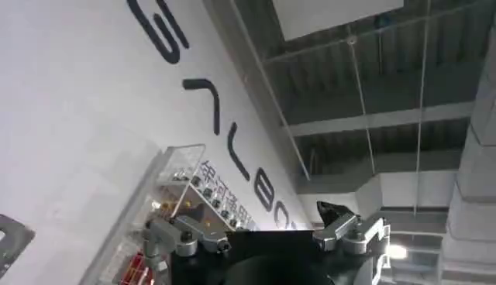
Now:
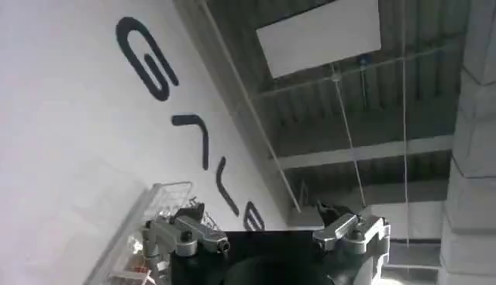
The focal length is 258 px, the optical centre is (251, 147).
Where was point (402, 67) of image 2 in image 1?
[425, 27]
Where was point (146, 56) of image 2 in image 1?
[156, 17]
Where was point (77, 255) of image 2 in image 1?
[99, 211]
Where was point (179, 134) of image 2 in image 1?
[190, 99]
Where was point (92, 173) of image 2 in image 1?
[108, 135]
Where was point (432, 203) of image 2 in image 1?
[443, 172]
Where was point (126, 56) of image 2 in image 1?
[136, 16]
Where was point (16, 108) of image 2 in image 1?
[31, 68]
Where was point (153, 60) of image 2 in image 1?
[163, 22]
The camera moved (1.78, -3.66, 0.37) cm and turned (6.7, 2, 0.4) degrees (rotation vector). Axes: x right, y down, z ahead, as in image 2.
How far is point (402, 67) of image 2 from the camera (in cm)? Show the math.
In image 1: (425, 27)
Lens distortion: small
With the camera's turn undone = (425, 27) rotated by (-6.7, -2, -0.4) degrees = (404, 63)
Disparity in y = 63 - 67 = -4 px, too small to triangulate
Depth by eye: about 254.6 cm
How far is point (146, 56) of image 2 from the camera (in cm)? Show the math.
In image 1: (156, 17)
Lens distortion: small
With the camera's turn undone = (156, 17) rotated by (-6.7, -2, -0.4) degrees = (150, 52)
Disparity in x = 150 - 146 = 4 px, too small to triangulate
Depth by eye: about 177.0 cm
